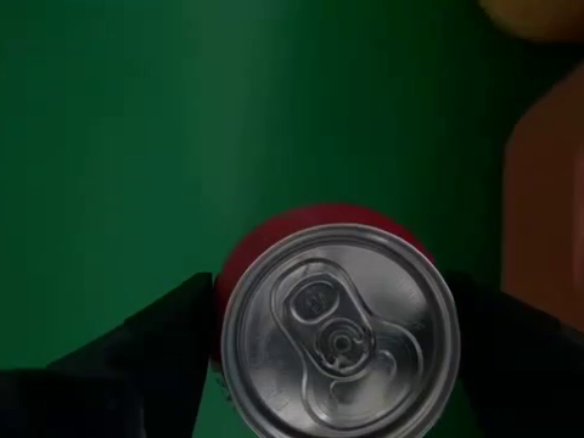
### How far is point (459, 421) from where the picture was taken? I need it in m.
0.220 metres

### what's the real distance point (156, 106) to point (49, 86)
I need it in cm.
6.4 centimetres

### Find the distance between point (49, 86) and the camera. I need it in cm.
22.5 centimetres

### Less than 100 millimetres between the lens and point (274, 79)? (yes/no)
no

